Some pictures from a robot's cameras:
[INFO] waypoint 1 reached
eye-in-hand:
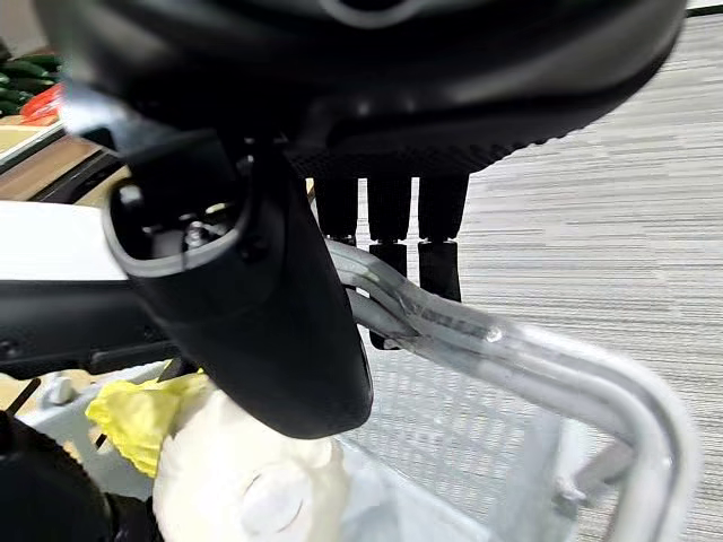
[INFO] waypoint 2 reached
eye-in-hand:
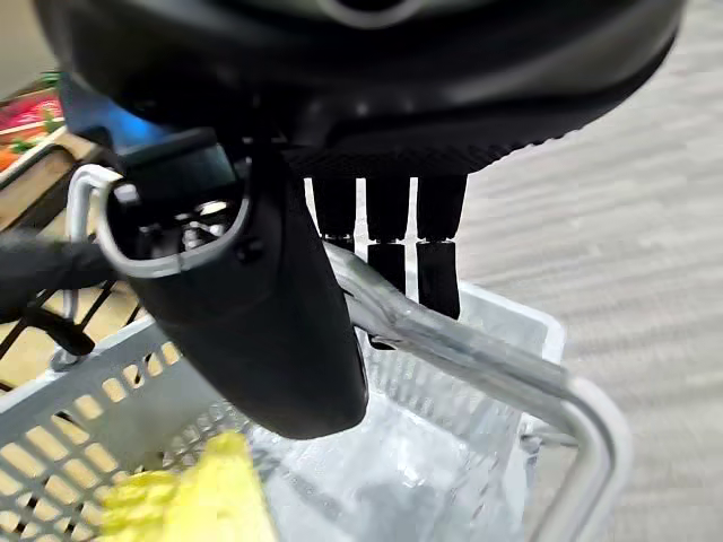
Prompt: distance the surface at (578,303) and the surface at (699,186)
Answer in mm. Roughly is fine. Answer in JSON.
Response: {"result_mm": 481}

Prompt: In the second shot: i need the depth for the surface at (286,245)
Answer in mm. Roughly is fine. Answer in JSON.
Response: {"result_mm": 59}

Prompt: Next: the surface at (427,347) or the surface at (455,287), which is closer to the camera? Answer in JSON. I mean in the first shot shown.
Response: {"result": "surface at (427,347)"}

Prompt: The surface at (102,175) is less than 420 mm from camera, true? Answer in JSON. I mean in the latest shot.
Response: {"result": true}

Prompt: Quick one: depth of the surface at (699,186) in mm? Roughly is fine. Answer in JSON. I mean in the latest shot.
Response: {"result_mm": 829}

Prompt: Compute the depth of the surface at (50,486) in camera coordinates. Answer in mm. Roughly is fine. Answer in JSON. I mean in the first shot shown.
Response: {"result_mm": 133}

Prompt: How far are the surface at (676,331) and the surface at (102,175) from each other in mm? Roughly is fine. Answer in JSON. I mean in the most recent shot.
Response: {"result_mm": 871}

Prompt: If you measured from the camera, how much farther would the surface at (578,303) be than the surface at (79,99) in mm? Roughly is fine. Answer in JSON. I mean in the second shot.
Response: {"result_mm": 671}

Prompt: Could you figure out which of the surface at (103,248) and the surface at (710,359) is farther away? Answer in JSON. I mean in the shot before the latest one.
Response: {"result": "surface at (710,359)"}

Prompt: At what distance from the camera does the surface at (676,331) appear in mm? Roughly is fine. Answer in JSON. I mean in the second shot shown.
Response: {"result_mm": 626}

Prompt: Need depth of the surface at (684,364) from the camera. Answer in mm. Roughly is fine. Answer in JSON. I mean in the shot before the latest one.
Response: {"result_mm": 611}

